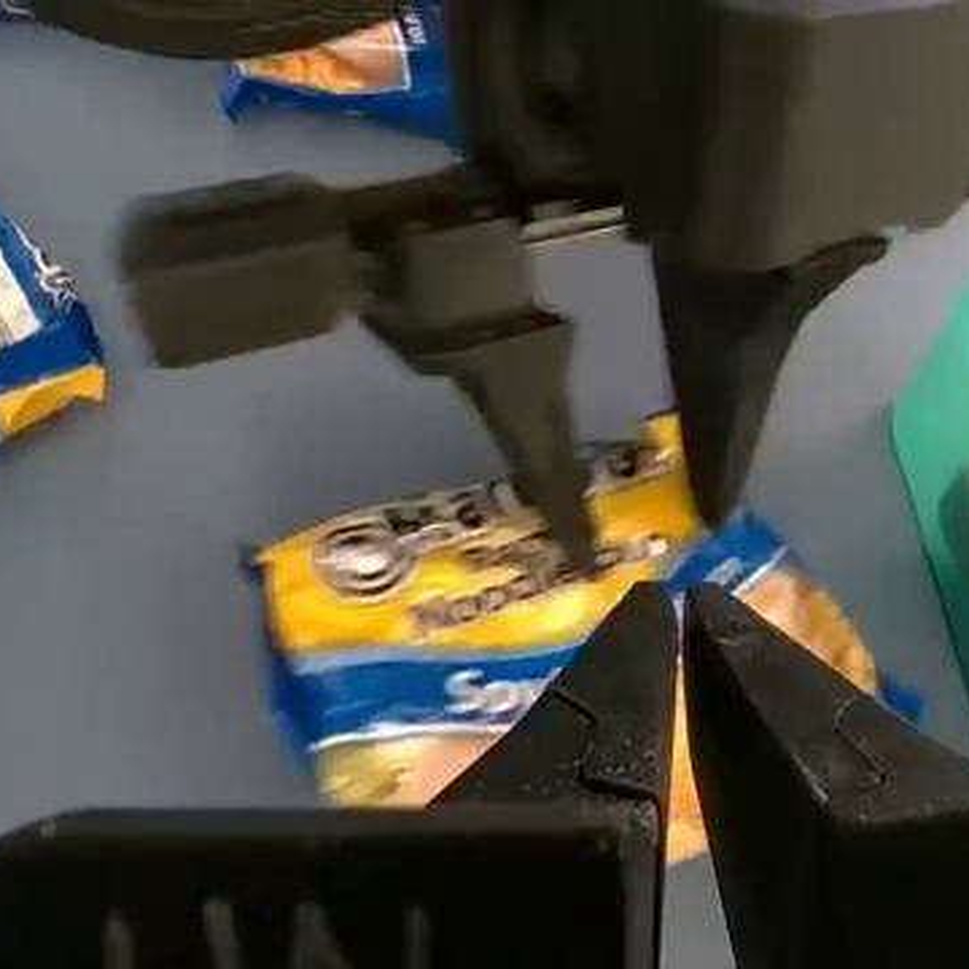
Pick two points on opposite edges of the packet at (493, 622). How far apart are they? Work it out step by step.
Real span ≈ 12.2 cm
Edge pixels: (273, 679), (784, 549)
Span in the image = √((784 - 273)² + (679 - 549)²) = 527 px
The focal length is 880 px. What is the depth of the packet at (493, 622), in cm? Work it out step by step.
Distance from the camera = focal length · real span / span in the image = 880 · 12.2 / 527 = 20.4 cm
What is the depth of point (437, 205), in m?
0.15
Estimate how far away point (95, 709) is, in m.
0.19
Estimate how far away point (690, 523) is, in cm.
21.4
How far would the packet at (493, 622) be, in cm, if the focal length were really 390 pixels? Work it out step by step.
Distance from the camera = focal length · real span / span in the image = 390 · 12.2 / 527 = 9.0 cm
